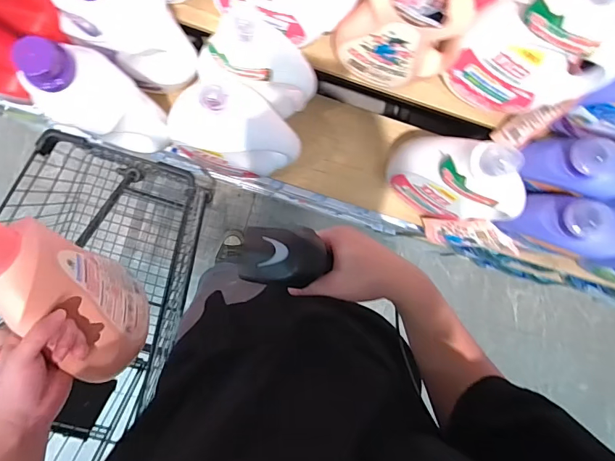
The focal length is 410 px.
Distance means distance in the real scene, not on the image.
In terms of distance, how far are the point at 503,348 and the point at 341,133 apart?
1444 mm

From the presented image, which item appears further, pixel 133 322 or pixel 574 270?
pixel 574 270

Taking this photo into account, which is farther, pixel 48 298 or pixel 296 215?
pixel 296 215

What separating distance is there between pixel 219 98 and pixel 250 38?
0.364ft

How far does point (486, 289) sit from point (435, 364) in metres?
1.475

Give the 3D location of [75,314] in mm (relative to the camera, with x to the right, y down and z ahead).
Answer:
(-287, 101, 508)

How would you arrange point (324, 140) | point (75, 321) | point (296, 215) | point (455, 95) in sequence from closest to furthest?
point (75, 321) < point (455, 95) < point (324, 140) < point (296, 215)

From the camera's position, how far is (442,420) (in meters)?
0.452

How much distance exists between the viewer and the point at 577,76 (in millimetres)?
619

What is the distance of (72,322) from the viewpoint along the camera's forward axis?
49.2 centimetres

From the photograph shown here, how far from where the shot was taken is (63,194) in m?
0.988

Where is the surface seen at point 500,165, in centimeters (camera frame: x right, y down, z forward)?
(26.3, -9.2, 56.8)

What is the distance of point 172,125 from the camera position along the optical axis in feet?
2.128

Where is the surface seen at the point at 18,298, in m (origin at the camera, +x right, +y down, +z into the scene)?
(-0.309, 0.071, 0.435)

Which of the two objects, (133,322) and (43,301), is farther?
(133,322)

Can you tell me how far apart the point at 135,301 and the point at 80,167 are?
1.836 feet

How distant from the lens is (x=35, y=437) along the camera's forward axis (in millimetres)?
449

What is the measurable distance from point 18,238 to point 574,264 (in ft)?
3.424

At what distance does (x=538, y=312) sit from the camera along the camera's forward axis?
1.861m

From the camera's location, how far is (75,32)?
0.570 m

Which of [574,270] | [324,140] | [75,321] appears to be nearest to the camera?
[75,321]

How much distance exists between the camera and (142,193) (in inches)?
43.28

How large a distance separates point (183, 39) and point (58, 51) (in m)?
0.223
